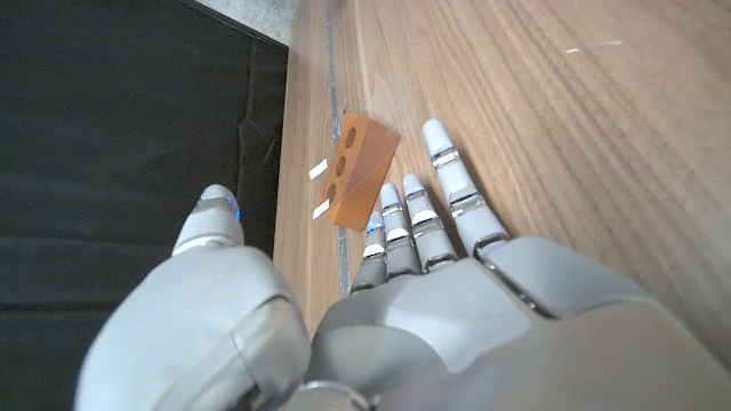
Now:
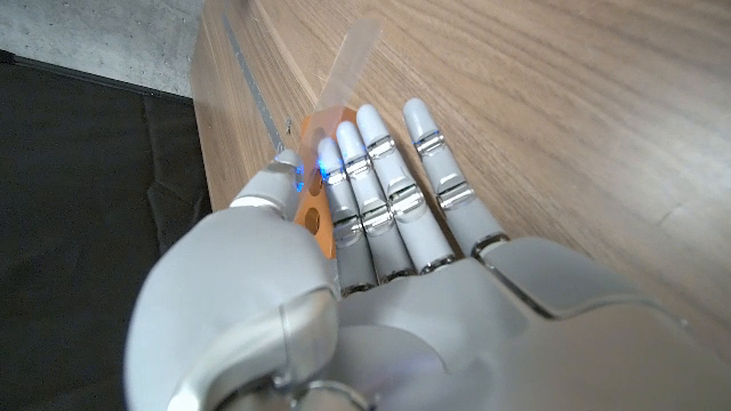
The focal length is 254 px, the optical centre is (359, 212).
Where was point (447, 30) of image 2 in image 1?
[463, 80]
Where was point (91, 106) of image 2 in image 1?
[214, 43]
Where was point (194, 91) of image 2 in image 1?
[291, 41]
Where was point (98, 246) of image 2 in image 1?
[201, 158]
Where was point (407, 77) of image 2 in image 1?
[427, 106]
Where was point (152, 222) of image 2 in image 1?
[237, 150]
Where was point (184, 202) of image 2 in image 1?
[262, 140]
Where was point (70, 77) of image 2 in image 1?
[204, 14]
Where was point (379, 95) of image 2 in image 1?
[407, 112]
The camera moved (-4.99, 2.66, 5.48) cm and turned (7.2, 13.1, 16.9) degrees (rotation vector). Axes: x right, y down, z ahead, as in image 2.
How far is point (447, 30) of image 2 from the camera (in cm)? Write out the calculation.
Match in image 1: (463, 80)
Lens distortion: small, but non-square pixels can throw off triangulation
Depth by eye ≈ 16.2 cm
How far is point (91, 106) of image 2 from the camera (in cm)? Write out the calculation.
Match in image 1: (214, 43)
Lens distortion: small, but non-square pixels can throw off triangulation
Depth by eye ≈ 52.8 cm
